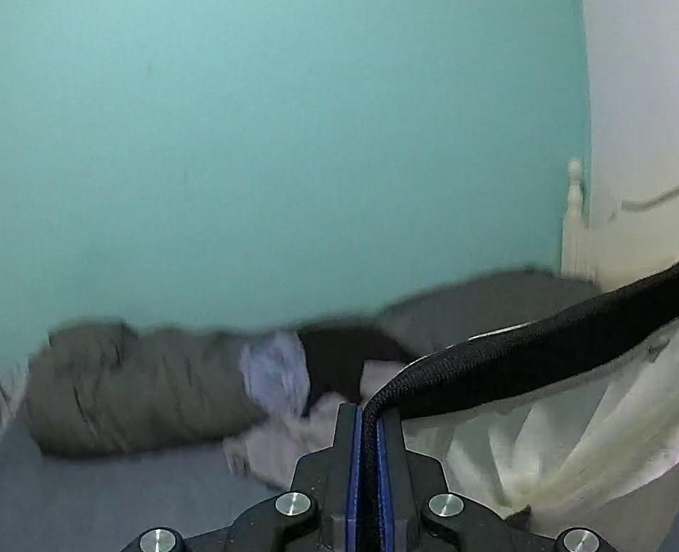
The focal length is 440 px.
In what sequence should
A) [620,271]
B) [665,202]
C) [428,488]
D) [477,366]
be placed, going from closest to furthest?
[428,488]
[477,366]
[665,202]
[620,271]

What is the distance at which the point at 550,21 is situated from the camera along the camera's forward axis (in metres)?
1.140

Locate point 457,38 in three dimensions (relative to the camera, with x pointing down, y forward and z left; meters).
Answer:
(-0.709, 1.130, -0.337)

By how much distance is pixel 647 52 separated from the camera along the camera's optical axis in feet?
2.955

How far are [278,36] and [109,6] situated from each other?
494 millimetres

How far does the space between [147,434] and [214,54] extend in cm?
97.1

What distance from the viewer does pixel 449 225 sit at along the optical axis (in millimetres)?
1309

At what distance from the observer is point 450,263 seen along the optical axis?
1.345m

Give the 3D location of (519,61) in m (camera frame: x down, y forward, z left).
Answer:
(-0.684, 1.180, -0.556)

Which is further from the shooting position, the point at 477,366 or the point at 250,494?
the point at 250,494

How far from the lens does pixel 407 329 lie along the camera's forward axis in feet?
3.718

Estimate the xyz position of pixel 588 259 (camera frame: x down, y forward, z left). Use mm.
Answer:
(-62, 1313, -839)

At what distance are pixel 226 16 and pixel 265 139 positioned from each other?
36.9cm

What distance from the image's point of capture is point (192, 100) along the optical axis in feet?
3.433

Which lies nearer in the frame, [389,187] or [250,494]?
[250,494]

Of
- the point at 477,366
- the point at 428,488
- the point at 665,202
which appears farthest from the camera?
the point at 665,202

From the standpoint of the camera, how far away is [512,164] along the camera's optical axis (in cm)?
129.4

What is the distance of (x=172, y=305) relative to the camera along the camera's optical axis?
1.173 meters

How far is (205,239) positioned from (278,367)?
1.344 ft

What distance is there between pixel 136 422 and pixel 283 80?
36.84 inches

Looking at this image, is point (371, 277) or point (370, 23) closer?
point (370, 23)

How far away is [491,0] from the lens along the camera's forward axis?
1.098 meters

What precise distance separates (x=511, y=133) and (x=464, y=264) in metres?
0.455
